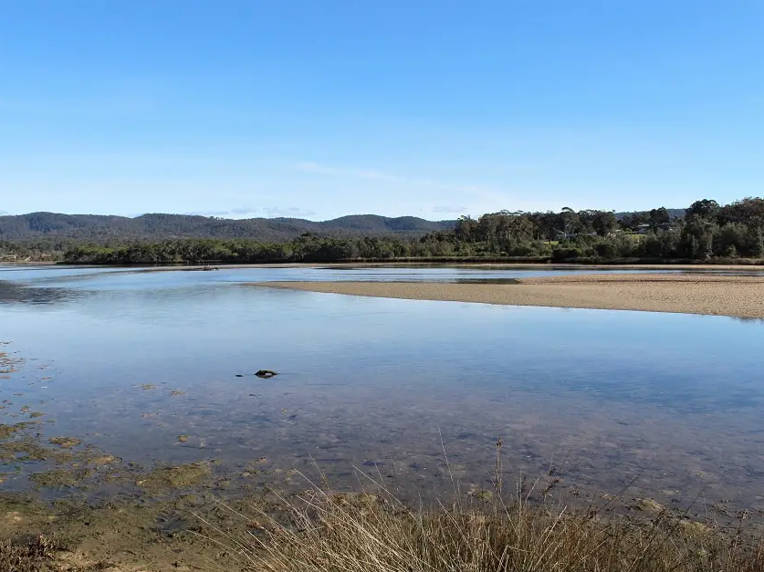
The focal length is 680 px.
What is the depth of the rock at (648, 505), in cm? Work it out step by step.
Edges: (636, 502), (664, 508)
Real span ≈ 28.2 cm
Span in the image = √((664 - 636)² + (508 - 502)²) = 29 px
Distance from the camera = focal length × real span / span in the image = 680 × 28.2 / 29 = 661.2 cm
